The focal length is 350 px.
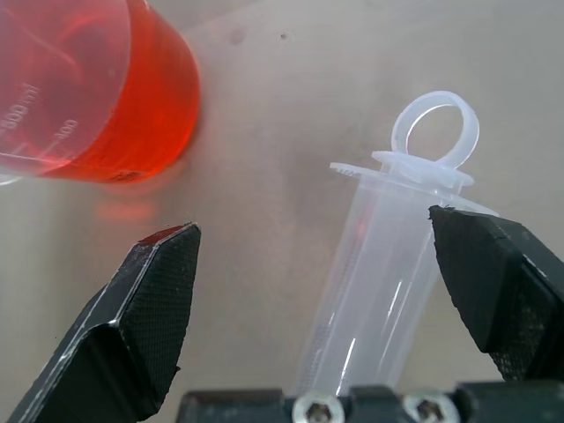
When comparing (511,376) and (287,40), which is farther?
(287,40)

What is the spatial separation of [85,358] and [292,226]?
0.098 meters

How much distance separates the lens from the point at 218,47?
0.522ft

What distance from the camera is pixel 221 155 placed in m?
0.157

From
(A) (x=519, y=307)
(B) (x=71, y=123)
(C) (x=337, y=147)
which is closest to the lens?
(A) (x=519, y=307)

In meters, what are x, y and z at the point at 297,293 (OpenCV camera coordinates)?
(0.009, 0.033, 0.142)

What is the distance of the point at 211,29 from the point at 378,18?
7.3cm

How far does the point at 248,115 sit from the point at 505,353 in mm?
124

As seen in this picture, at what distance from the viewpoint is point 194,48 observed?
0.531 ft

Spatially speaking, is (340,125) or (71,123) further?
(340,125)

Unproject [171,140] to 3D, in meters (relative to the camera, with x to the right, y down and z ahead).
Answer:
(-0.044, -0.031, 0.152)

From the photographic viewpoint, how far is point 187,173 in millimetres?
162

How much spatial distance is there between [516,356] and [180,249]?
73 millimetres

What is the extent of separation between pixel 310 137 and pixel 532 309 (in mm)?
102

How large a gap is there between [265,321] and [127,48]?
4.37 inches

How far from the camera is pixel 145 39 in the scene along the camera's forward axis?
11.9cm

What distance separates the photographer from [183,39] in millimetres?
164

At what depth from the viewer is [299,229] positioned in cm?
14.5

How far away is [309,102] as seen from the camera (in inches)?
5.79

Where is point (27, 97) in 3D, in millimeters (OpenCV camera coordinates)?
(-70, -33, 100)

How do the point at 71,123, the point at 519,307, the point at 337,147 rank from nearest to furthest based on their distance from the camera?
the point at 519,307 → the point at 71,123 → the point at 337,147

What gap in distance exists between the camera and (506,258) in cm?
6.6

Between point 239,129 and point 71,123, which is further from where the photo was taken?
point 239,129
